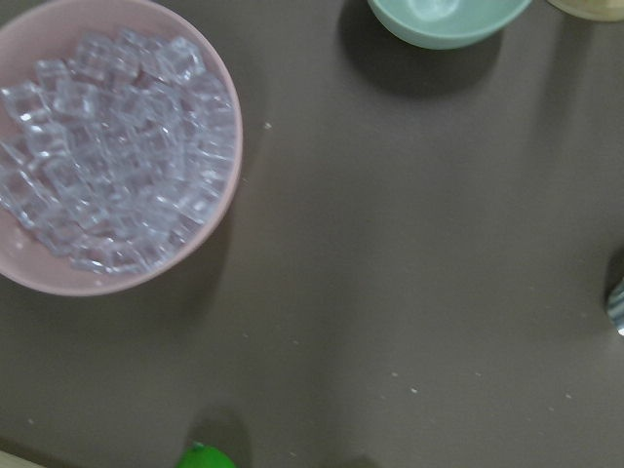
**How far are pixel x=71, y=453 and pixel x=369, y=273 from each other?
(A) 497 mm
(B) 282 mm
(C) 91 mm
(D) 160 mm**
B

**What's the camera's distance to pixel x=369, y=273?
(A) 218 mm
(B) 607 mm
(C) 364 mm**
C

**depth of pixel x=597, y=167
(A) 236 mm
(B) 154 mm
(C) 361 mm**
C

